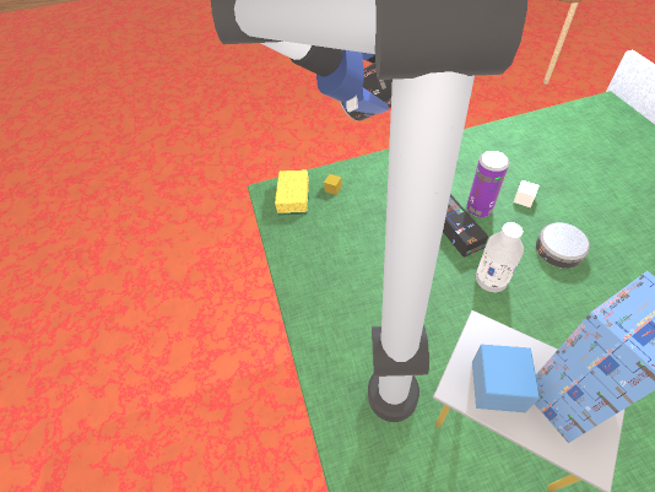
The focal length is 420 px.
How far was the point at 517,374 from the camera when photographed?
0.452 metres

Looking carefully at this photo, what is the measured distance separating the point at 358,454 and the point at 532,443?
237 millimetres

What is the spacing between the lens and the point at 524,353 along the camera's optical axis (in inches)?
18.27

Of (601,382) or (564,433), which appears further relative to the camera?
(564,433)

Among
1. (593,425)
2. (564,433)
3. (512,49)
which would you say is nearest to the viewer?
(512,49)

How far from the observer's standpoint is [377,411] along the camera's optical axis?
1.976 ft

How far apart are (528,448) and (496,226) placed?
1.471ft

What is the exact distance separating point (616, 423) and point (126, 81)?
9.296 feet

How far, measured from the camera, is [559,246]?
2.385 ft

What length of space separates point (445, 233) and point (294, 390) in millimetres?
814

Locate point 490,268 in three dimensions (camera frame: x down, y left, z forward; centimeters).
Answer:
(3.6, -26.7, 67.9)

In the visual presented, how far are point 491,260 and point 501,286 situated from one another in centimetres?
7.0

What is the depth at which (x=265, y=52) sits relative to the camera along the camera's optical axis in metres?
2.642

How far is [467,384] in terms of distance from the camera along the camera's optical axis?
1.655ft

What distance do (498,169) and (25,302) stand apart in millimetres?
1746

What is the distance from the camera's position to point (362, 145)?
2.043 meters

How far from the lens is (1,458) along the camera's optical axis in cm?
132.5

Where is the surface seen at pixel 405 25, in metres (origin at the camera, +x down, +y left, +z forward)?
(-0.095, -0.033, 0.175)

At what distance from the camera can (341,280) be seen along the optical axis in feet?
2.504

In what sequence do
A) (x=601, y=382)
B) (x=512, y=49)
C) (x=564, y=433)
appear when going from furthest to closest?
(x=564, y=433) → (x=601, y=382) → (x=512, y=49)

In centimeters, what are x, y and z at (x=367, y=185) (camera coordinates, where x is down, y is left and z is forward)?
(-13.0, -8.6, 89.9)

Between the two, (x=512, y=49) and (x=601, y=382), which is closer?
(x=512, y=49)

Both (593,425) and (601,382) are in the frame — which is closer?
(601,382)
